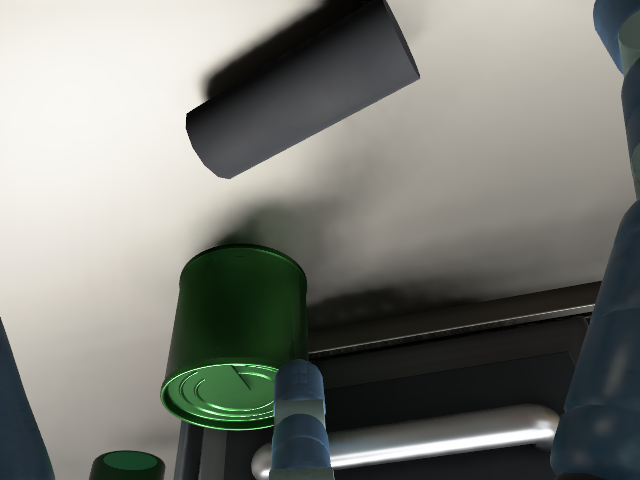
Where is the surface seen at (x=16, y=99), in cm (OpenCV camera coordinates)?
(-10.1, -4.7, 17.1)

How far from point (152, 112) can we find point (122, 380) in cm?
20.1

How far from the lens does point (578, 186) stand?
0.699 feet

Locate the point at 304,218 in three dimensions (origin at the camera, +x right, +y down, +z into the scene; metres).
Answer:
(-0.007, -0.009, 0.219)

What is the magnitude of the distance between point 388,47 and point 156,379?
25.6 cm

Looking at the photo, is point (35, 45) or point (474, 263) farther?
point (474, 263)

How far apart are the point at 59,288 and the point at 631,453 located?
251 millimetres

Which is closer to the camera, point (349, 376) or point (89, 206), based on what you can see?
point (89, 206)

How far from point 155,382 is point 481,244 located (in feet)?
0.702

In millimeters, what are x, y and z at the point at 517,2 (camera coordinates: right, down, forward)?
(60, -72, 155)

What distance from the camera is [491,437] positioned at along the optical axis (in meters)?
0.212

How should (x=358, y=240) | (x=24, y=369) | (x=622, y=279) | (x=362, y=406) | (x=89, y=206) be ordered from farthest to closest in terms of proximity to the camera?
(x=24, y=369), (x=362, y=406), (x=358, y=240), (x=89, y=206), (x=622, y=279)

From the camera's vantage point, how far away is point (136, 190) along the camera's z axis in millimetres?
203

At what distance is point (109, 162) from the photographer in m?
0.192

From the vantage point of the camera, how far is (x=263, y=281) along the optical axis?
0.218 metres

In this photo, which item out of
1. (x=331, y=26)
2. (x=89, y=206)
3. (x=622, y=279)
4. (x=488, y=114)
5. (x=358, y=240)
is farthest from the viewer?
(x=358, y=240)

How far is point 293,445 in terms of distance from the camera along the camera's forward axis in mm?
149

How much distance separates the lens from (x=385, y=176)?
204 millimetres

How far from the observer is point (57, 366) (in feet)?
0.984

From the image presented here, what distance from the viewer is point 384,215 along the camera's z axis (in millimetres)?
220

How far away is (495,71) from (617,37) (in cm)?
7.7

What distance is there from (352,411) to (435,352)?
0.053m

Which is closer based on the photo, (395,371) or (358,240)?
(358,240)
